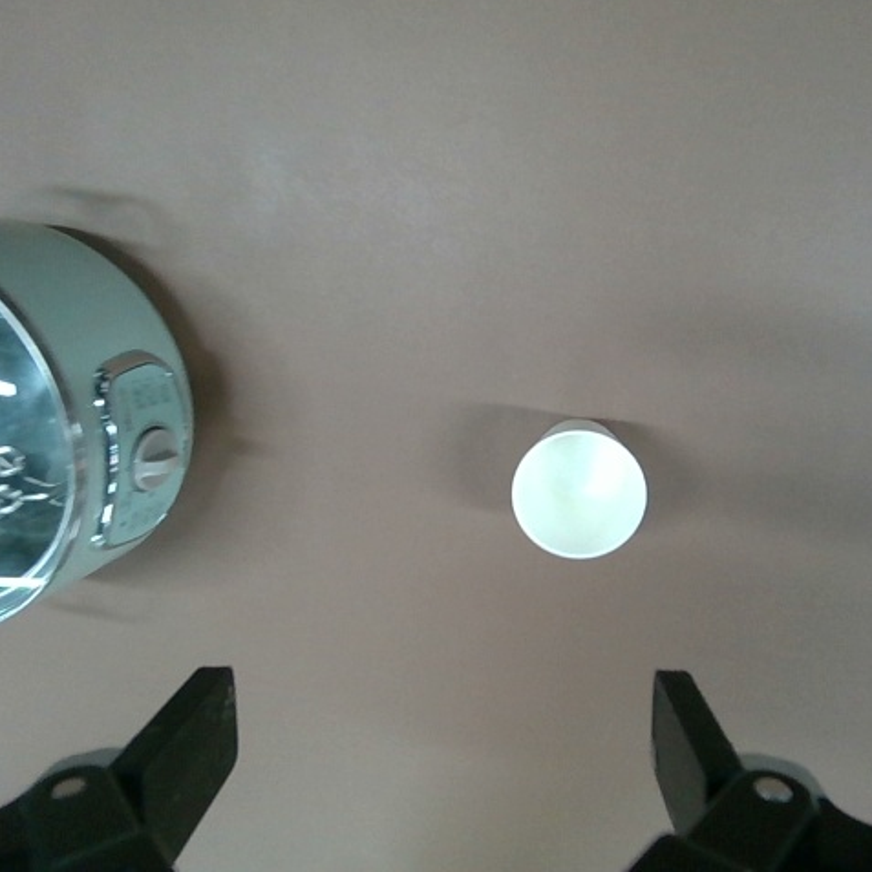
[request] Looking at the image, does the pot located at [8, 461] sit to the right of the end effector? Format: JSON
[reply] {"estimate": false}
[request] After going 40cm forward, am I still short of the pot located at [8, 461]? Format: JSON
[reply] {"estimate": false}
